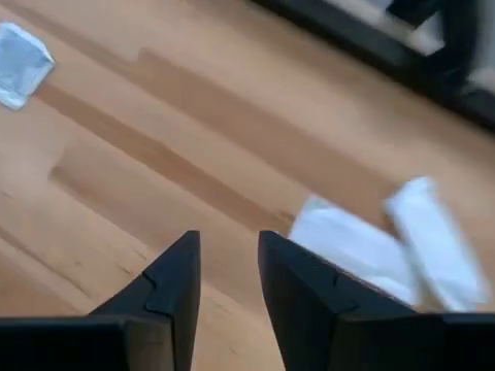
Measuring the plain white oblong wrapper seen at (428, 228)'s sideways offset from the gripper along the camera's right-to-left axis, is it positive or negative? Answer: Negative.
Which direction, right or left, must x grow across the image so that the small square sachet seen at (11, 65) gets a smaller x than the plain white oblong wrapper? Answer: Right.
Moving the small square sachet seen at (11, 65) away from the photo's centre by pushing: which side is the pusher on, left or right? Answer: Right.
